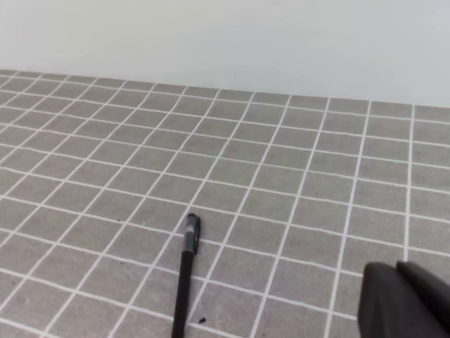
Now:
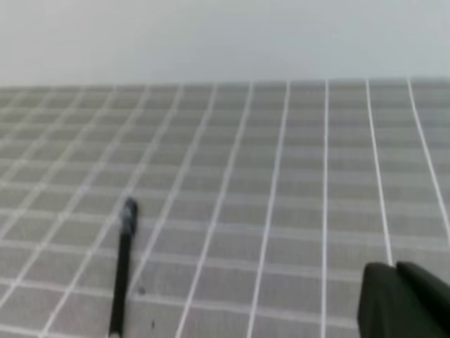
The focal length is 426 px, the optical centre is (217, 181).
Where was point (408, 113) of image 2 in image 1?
out of view
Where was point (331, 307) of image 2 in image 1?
out of view
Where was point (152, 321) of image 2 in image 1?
out of view
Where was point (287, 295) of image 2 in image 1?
out of view
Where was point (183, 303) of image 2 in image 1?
out of view
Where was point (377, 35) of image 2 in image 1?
out of view
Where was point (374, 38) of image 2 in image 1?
out of view
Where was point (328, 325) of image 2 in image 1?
out of view
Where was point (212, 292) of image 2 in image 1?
out of view
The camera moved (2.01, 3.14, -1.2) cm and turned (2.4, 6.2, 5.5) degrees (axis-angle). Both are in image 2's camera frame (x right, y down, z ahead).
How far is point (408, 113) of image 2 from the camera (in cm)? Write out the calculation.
Same point in image 1: out of view, so can't triangulate
Depth ≈ 46.7 cm
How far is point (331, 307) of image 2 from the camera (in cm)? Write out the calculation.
Same point in image 1: out of view, so can't triangulate
Depth ≈ 28.6 cm
